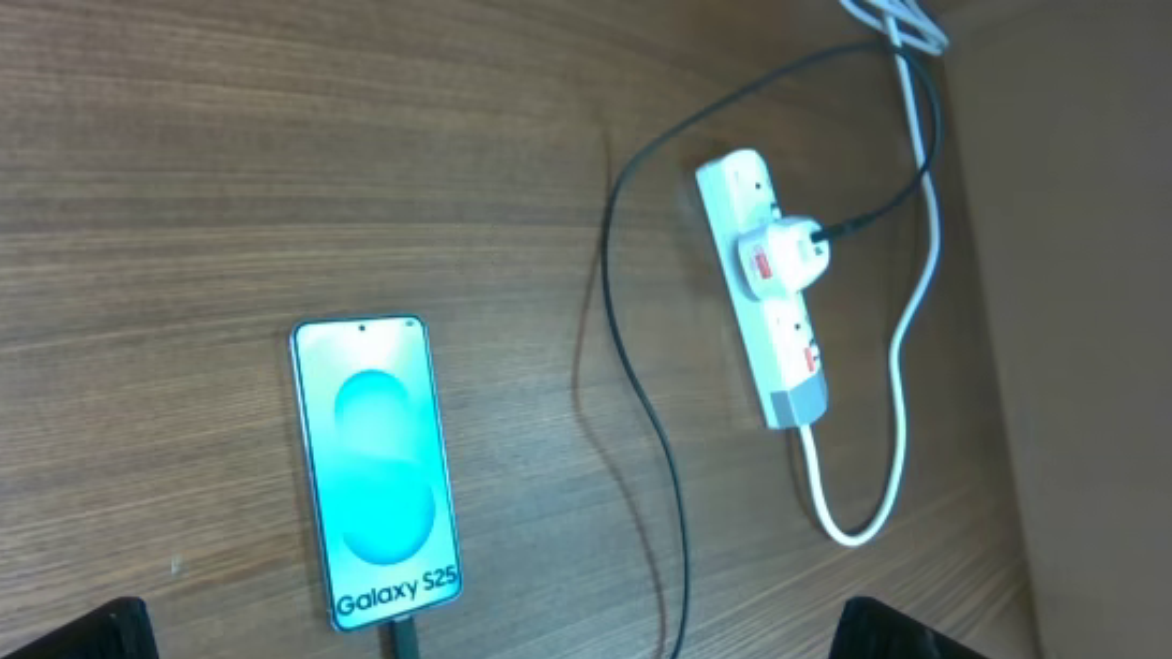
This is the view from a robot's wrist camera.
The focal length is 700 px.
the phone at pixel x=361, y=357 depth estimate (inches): 13.2
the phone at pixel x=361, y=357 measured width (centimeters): 6.8
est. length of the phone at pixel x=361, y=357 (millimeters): 143
